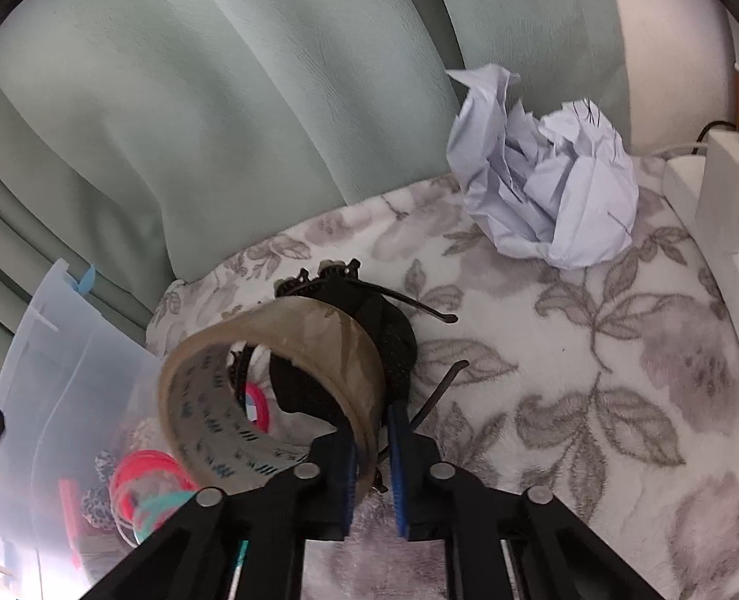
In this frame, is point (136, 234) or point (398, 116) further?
point (136, 234)

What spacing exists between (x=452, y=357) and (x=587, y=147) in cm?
12.8

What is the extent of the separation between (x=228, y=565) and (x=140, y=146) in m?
0.309

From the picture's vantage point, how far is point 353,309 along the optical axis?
15.9 cm

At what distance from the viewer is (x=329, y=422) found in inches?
6.02

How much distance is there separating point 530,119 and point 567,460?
176 millimetres

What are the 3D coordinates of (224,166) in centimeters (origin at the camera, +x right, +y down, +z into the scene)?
(-12.6, -11.9, 23.9)

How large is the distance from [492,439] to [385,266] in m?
0.131

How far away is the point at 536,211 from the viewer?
133 millimetres

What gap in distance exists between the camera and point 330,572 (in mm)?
108

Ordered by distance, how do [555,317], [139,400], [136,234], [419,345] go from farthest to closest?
[136,234] → [139,400] → [419,345] → [555,317]

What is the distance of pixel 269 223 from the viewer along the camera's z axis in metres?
0.291

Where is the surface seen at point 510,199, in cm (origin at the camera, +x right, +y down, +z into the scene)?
(6.9, -5.0, 14.0)

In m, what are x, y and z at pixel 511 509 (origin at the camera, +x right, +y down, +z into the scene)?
(0.037, 0.054, 0.063)

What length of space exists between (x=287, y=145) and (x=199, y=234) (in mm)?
159

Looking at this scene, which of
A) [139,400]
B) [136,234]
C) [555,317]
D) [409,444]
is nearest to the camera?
[409,444]

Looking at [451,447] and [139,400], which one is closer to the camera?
[451,447]

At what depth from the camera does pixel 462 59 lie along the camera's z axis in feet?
0.470

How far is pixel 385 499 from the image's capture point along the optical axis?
12.3 centimetres

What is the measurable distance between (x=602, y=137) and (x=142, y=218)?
1.555ft

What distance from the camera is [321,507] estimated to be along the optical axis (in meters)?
0.066

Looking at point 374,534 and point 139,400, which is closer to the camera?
point 374,534

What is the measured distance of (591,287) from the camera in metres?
0.134
